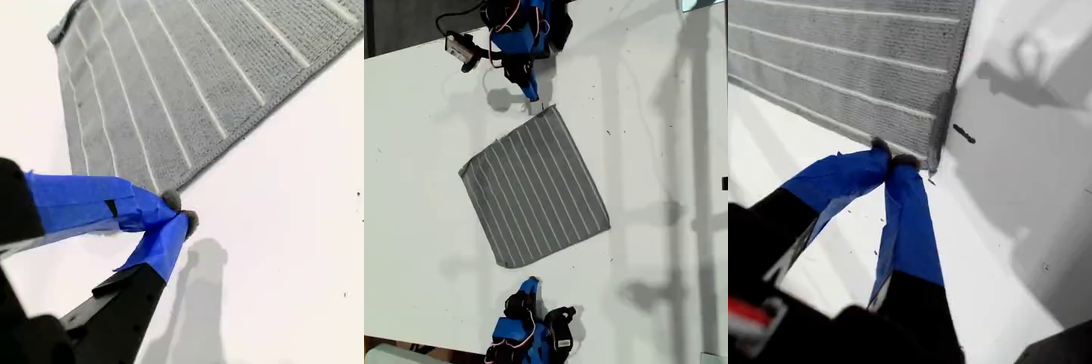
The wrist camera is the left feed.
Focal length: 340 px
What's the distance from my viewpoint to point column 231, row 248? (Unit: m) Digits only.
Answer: 0.159
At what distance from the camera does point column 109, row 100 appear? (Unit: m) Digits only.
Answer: 0.266
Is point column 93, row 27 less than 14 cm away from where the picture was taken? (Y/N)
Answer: N
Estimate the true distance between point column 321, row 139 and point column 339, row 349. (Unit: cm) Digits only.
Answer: 8.2
